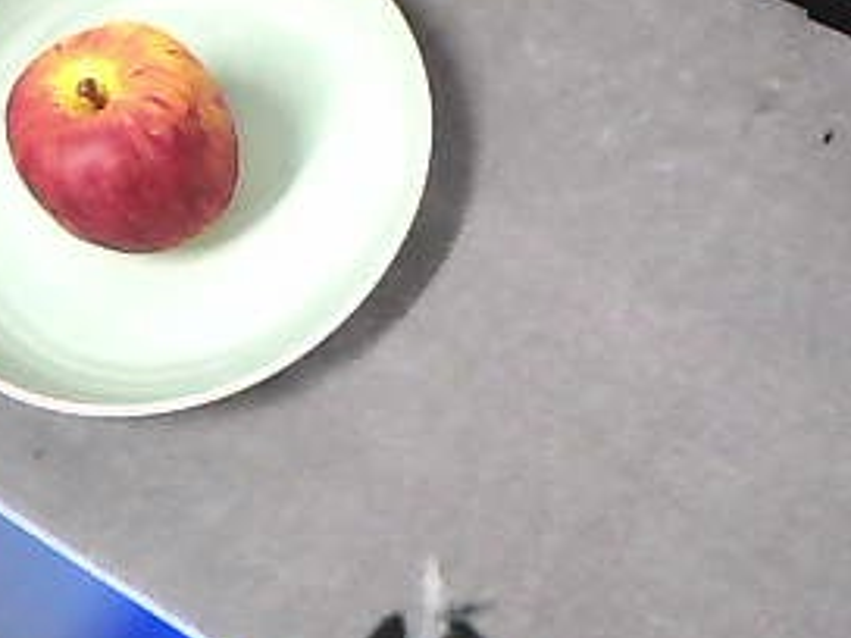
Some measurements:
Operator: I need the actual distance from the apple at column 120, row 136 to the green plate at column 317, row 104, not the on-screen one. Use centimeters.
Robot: 9
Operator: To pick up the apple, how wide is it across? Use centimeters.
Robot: 7
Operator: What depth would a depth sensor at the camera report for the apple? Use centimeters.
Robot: 44
